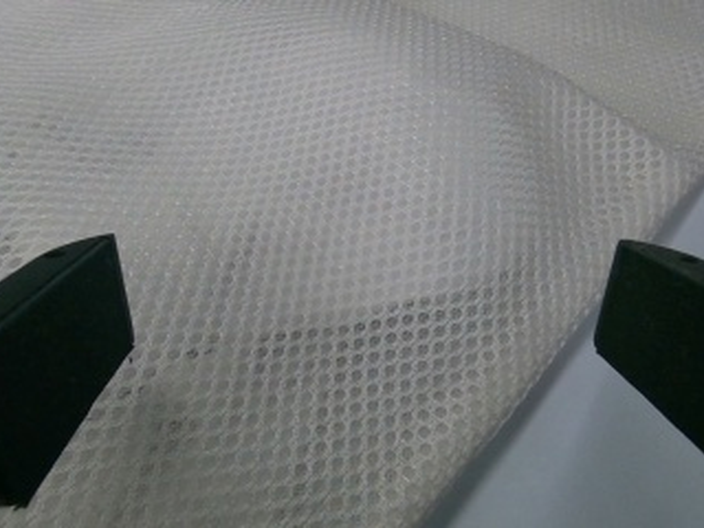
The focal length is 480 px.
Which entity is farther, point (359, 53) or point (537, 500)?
point (359, 53)

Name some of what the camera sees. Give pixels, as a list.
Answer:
- mesh (326, 221)

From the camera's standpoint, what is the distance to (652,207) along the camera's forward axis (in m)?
0.15

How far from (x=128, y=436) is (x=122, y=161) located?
0.09 m

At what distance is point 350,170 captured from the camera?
0.490 ft

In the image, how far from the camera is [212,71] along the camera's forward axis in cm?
17.0

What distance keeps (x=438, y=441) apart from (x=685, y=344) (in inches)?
2.36

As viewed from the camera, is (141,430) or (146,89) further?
(146,89)

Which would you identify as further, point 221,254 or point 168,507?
point 221,254

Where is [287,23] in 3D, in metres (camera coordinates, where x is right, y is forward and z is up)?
(-0.026, 0.186, 0.095)

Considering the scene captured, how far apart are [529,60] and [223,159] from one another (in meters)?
0.11

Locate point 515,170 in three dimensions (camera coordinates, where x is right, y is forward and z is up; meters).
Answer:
(0.050, 0.149, 0.029)

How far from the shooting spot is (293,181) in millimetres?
149

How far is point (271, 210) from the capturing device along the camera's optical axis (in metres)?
0.14

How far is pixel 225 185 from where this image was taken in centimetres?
15.0

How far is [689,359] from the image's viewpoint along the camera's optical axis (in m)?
0.08

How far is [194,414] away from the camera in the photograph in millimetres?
120

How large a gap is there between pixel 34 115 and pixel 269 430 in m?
0.14
